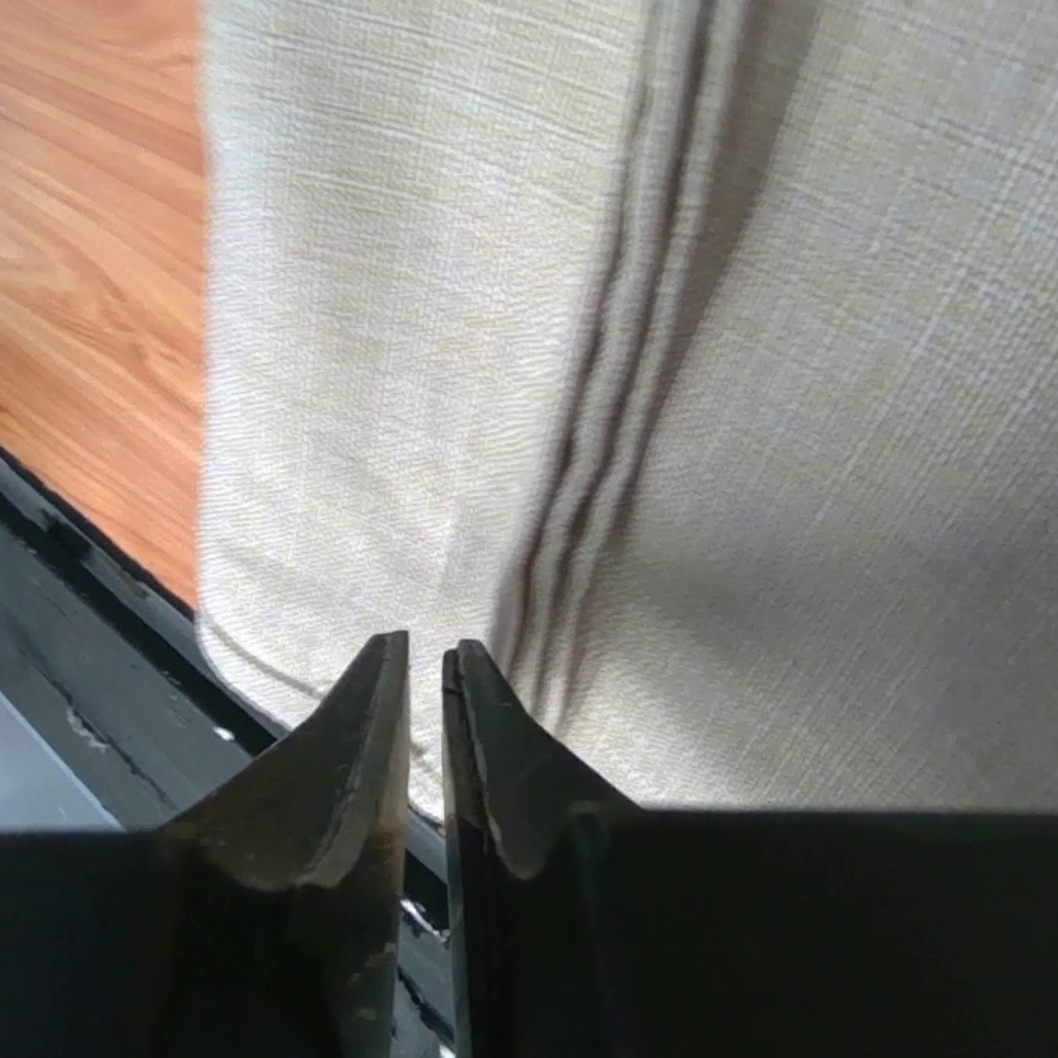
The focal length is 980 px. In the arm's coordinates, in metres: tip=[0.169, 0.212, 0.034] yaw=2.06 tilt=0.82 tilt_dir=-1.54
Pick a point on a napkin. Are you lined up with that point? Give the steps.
Napkin: pixel (877, 408)
Going straight down, the gripper lands at: (498, 603)
Gap right in the picture ~ 0.050 m
Gap up in the picture ~ 0.048 m
Picture right, in the arm's axes = (cos(yaw), sin(yaw)) = (cos(2.06), sin(2.06)) = (-0.470, 0.883)
Picture up, in the arm's axes = (-sin(yaw), cos(yaw)) = (-0.883, -0.470)
Move = gap right * picture right + gap up * picture up = 0.050 * (-0.470, 0.883) + 0.048 * (-0.883, -0.470) = (-0.066, 0.022) m
Goal = tip + move = (0.169, 0.212) + (-0.066, 0.022) = (0.103, 0.234) m
Length of the move = sqrt((-0.066)**2 + 0.022**2) = 0.070 m
Lined up (within 0.02 m)? 0.070 >= 0.02, so no
